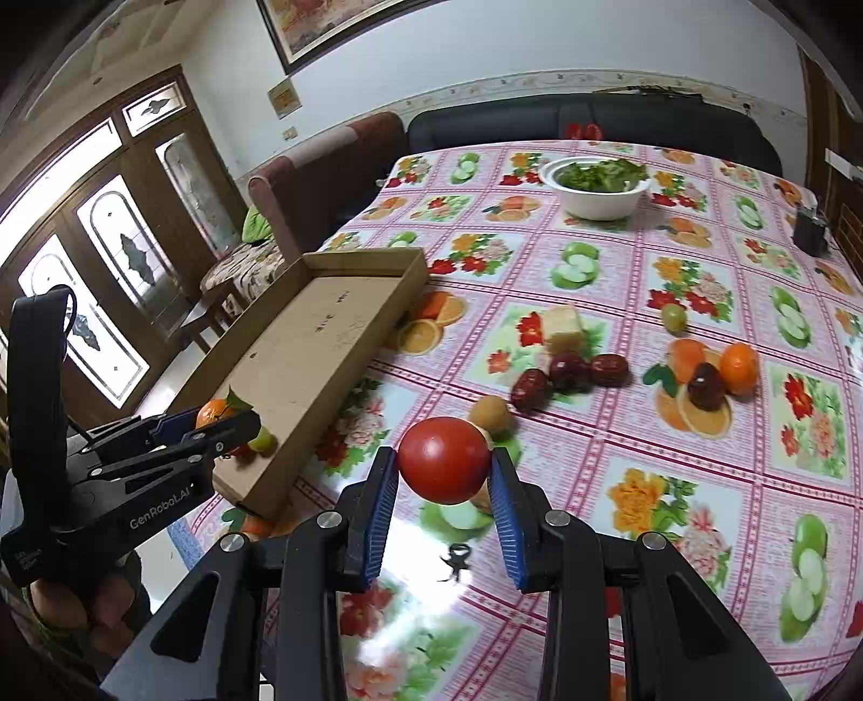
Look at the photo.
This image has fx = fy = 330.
An instruction says 'move ___ from the red tomato at (445, 458) to reach the small orange at (684, 351)' in the camera's view. Which word would make it wrong, right or left?
Answer:
left
Filling the blank in 'the red tomato at (445, 458) is to the ___ of the small orange at (684, 351)', which word makes it true, left or right?
Answer:
left
Suppose a depth sensor's output is colored so far things are bright and near things are dark. Which of the red tomato at (445, 458) or the small orange at (684, 351) shows up darker?
Answer:
the red tomato
Would a depth camera at this viewpoint give the small orange at (684, 351) a lesser depth reading than the red tomato at (445, 458)?
Answer:
no
